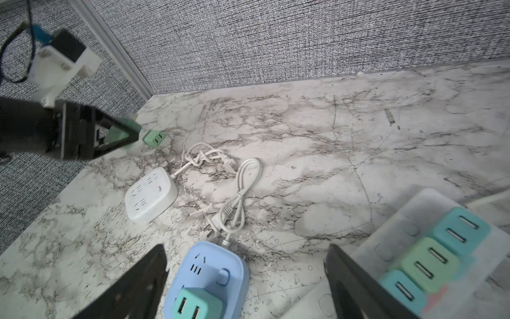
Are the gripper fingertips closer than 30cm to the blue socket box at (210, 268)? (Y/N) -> Y
